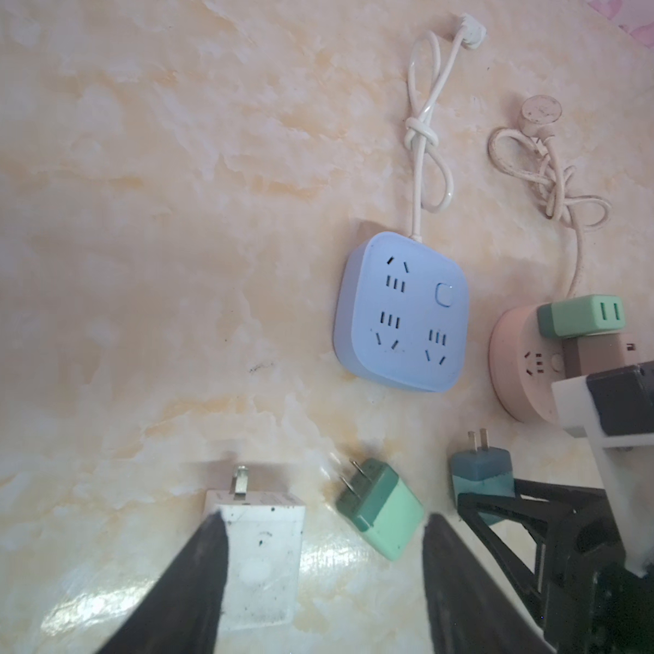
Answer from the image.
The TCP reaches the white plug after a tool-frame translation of 3 centimetres to the left, 10 centimetres down and 6 centimetres forward.
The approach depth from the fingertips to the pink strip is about 19 centimetres.
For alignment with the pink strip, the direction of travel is right.
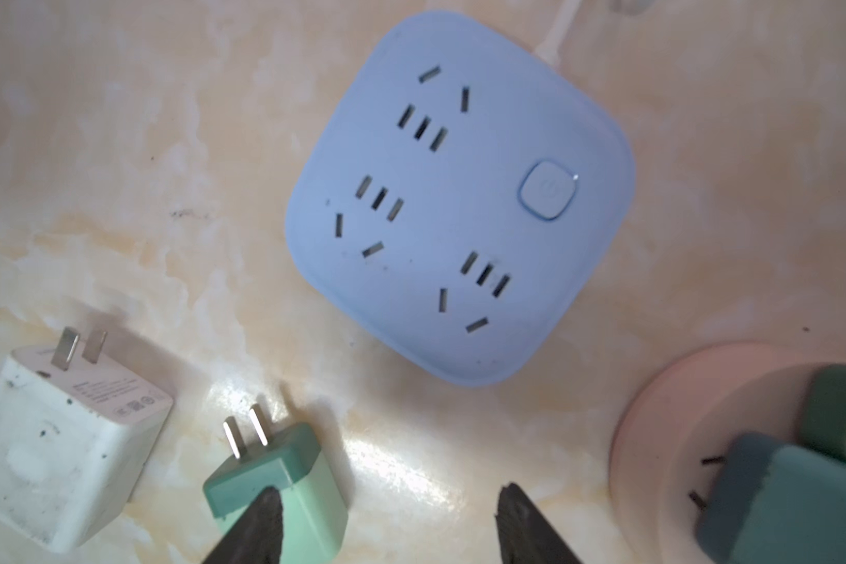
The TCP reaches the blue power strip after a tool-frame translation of 3 centimetres to the right, 7 centimetres up and 5 centimetres forward.
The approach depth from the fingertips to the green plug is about 2 centimetres.
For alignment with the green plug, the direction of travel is left.
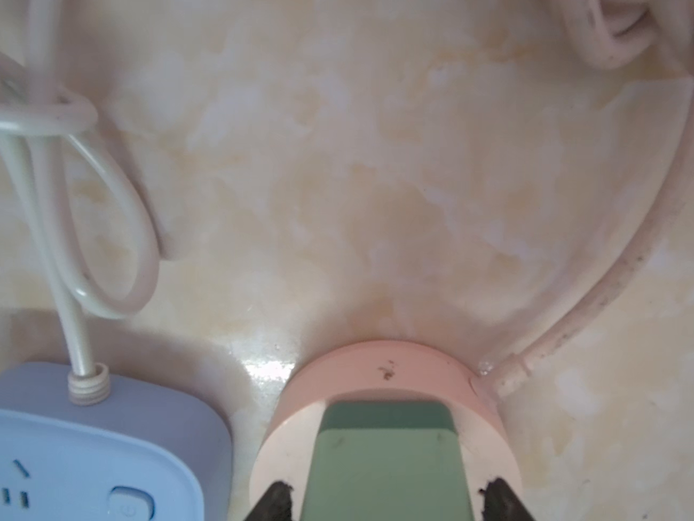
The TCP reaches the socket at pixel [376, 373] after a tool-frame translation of 0 centimetres to the left, 1 centimetre up and 3 centimetres forward.
